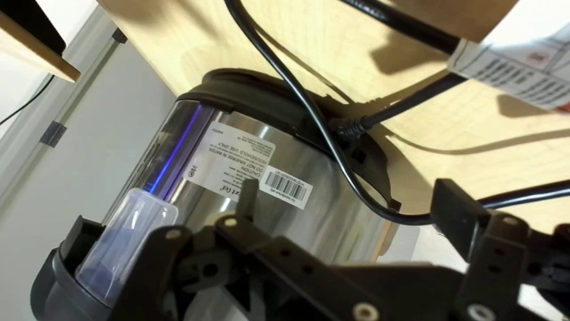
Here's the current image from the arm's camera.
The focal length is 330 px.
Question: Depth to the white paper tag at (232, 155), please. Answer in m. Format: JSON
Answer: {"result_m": 0.257}

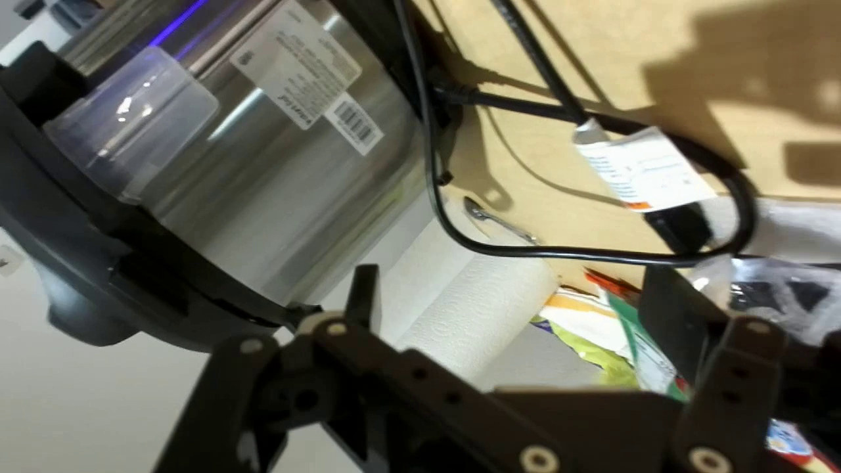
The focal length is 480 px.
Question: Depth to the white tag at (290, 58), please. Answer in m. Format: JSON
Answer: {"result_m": 0.289}

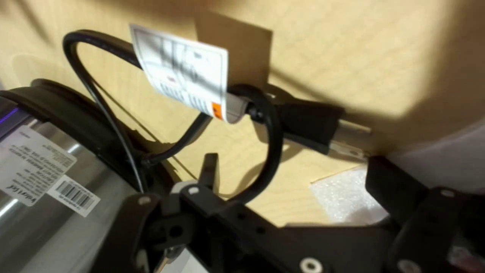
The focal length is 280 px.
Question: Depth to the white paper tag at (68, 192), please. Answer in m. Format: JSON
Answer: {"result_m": 0.253}

